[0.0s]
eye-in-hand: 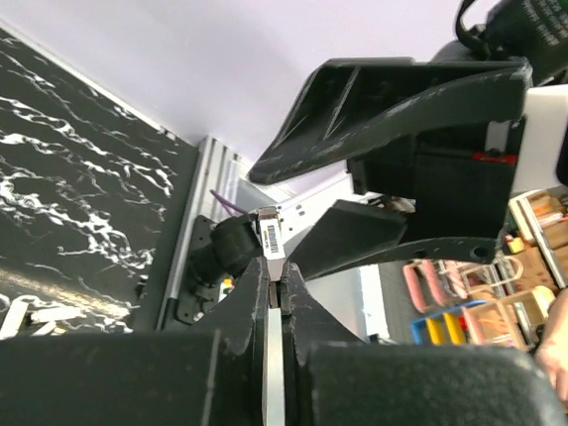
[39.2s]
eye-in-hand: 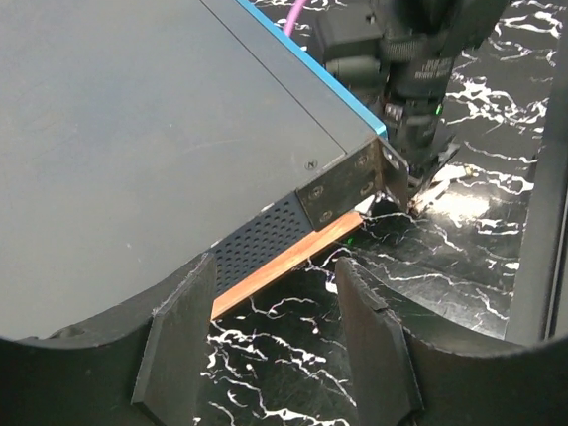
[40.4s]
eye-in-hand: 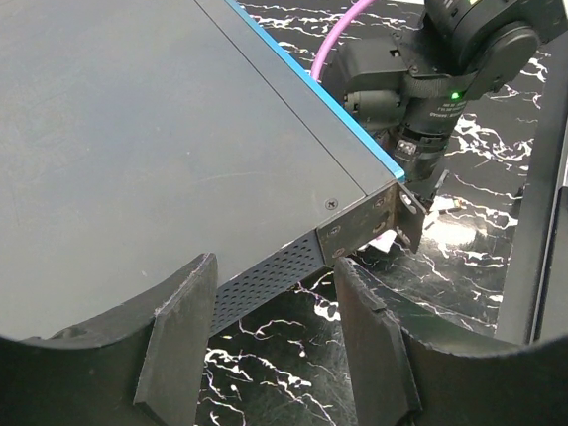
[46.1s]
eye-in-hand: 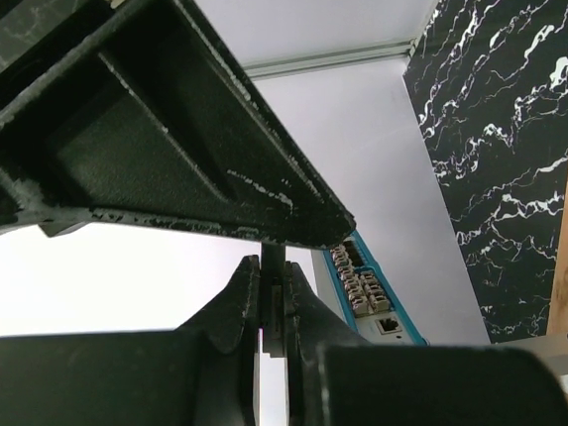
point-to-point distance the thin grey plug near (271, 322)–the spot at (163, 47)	8.6 centimetres.
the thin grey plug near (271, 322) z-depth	12.3 centimetres.
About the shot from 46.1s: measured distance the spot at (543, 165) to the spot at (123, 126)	54.3 centimetres.
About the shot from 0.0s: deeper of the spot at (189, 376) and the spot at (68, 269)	The spot at (68, 269).
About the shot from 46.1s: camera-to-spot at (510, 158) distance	55.5 centimetres.
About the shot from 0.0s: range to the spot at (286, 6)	62.2 centimetres.
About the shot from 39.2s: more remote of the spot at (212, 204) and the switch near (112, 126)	The switch near (112, 126).
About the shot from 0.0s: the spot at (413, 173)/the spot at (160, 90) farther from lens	The spot at (160, 90).
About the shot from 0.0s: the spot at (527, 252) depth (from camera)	329.1 centimetres.
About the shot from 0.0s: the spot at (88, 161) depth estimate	58.3 centimetres.
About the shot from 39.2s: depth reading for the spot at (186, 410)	11.5 centimetres.
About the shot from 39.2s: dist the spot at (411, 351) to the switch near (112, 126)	19.3 centimetres.
